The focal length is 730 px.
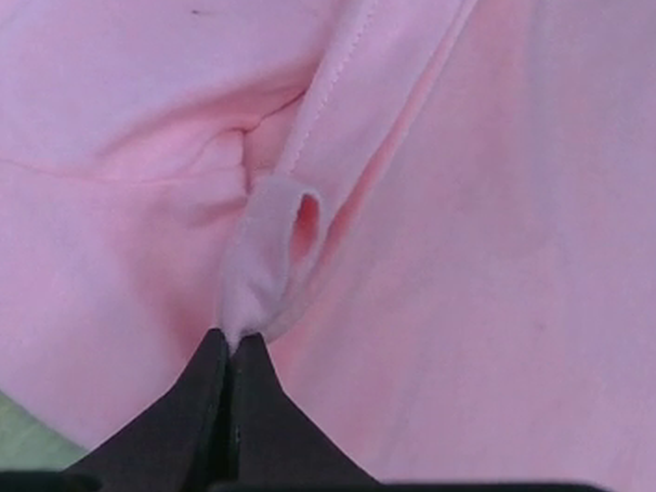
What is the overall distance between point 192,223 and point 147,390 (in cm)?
4.7

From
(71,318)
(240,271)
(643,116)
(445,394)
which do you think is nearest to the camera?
(240,271)

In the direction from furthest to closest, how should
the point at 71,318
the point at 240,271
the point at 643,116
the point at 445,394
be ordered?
the point at 643,116 → the point at 445,394 → the point at 71,318 → the point at 240,271

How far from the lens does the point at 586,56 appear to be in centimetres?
23.0

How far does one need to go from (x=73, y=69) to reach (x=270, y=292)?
0.323 ft

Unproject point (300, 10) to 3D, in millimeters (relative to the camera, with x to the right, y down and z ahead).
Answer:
(-8, -67, 207)

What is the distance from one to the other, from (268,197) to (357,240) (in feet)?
0.203

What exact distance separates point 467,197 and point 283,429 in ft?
0.456

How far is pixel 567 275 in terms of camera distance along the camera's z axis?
0.221m

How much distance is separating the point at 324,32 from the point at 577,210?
9.2 centimetres

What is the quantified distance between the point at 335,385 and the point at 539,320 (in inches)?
2.54

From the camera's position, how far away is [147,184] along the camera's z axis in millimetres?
195

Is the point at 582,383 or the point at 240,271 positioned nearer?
the point at 240,271

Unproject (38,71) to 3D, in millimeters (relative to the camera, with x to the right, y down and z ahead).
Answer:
(-81, -49, 198)

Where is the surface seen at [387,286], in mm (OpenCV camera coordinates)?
(17, 12, 210)

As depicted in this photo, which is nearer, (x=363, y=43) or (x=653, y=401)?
(x=363, y=43)

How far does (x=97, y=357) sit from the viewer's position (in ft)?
0.629

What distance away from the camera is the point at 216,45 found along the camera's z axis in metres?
0.201

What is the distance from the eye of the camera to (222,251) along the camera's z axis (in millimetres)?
200

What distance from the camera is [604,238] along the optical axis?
22.5cm

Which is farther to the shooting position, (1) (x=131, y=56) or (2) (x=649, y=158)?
(2) (x=649, y=158)

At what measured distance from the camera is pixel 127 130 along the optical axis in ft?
0.634

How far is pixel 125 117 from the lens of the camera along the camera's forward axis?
0.194 m
